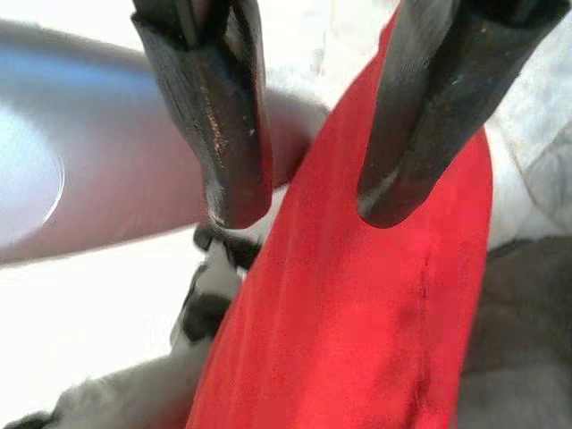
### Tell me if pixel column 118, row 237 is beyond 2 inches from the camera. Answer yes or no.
yes

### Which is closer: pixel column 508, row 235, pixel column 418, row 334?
Pretty sure it's pixel column 418, row 334.

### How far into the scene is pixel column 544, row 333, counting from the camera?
16.6 inches or so.

